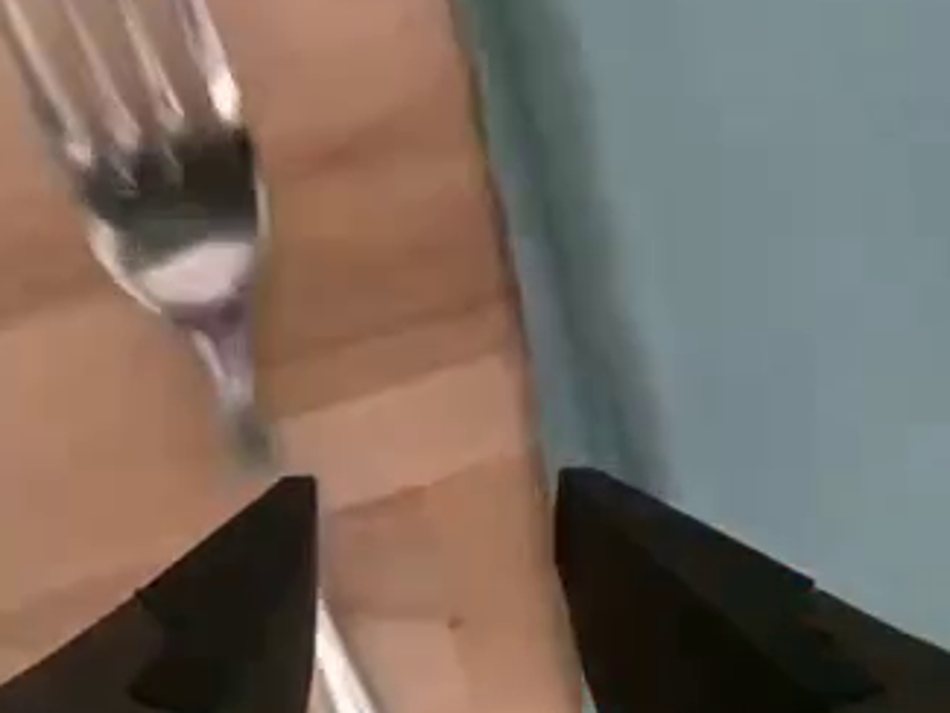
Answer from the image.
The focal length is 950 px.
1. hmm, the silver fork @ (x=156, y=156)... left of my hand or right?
Left, judging by the image.
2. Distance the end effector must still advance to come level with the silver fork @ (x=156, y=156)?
Estimated 42 mm.
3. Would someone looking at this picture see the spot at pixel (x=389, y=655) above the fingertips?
No.
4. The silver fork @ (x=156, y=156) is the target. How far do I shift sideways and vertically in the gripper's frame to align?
Shift 39 mm left and 35 mm up.
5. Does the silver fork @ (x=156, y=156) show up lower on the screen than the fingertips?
No.
